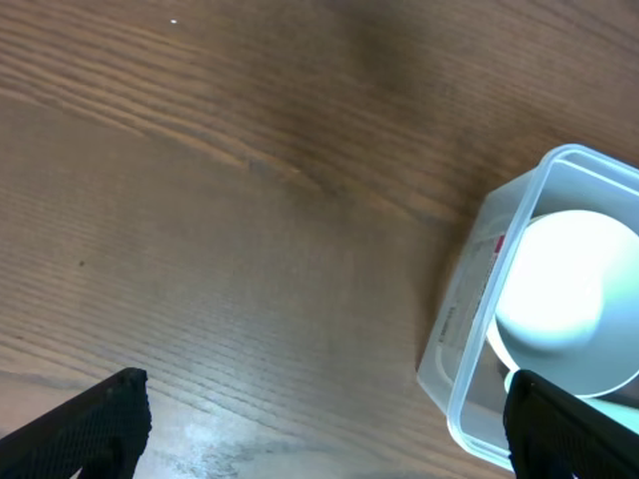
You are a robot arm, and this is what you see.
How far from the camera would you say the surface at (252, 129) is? 33.0 cm from the camera.
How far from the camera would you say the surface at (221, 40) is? 33.3 cm from the camera.
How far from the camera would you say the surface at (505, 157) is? 34.5 cm from the camera.
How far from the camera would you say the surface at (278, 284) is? 32.3 cm from the camera.
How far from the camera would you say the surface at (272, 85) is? 33.4 cm from the camera.
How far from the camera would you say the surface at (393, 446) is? 32.1 cm from the camera.
